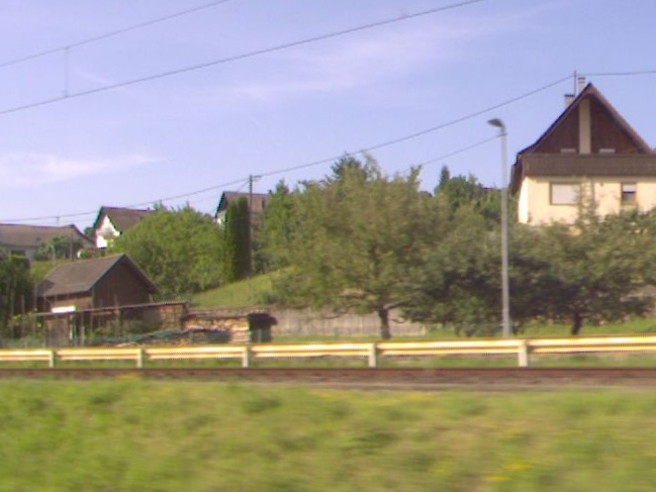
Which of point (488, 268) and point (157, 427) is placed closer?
point (157, 427)

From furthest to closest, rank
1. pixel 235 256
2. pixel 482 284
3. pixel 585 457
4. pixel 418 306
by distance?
pixel 235 256 → pixel 418 306 → pixel 482 284 → pixel 585 457

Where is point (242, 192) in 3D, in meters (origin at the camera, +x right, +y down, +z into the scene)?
(-5.75, -3.61, 76.34)

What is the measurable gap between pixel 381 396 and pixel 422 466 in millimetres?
2682

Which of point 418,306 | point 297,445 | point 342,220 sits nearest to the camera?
point 297,445

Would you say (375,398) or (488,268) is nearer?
(375,398)

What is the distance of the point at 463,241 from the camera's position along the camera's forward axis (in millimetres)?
30539

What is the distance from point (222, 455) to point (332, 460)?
1.55 m

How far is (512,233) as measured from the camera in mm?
32204

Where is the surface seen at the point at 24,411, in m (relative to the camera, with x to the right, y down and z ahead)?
(-3.87, 2.15, 14.32)

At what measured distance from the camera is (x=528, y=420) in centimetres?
1000

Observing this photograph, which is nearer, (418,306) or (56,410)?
(56,410)

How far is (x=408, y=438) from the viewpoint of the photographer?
413 inches

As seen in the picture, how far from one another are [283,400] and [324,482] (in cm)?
255

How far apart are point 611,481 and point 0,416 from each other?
9085 mm

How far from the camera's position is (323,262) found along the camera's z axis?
3371cm

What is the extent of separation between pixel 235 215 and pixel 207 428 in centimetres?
6324

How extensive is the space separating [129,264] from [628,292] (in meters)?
34.2

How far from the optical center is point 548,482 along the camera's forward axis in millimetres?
8634

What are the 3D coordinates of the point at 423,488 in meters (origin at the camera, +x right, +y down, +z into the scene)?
(0.88, 2.21, 9.38)

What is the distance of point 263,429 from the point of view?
1172cm

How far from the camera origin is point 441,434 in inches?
406

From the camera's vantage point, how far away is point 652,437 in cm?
882
